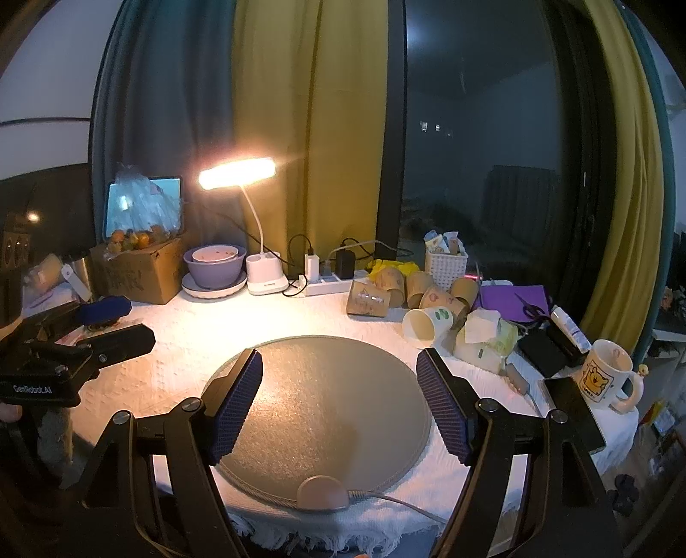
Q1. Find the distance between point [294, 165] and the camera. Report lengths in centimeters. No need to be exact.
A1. 58 centimeters.

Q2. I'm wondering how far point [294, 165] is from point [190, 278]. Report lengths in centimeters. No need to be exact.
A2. 39 centimeters.

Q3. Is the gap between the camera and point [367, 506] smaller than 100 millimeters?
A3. No.

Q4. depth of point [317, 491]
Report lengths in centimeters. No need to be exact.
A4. 20 centimeters.

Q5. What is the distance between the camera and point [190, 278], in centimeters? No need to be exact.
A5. 61 centimeters.

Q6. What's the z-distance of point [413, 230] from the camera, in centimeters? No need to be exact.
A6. 75 centimeters.

